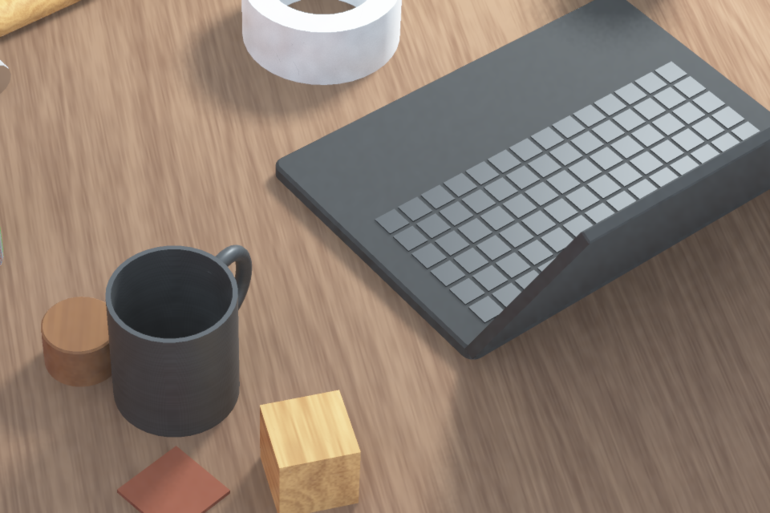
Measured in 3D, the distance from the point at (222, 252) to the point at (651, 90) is 0.37 meters.
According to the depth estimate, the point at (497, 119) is 1.49 meters from the camera.
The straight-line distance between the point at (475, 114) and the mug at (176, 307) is 0.28 meters.
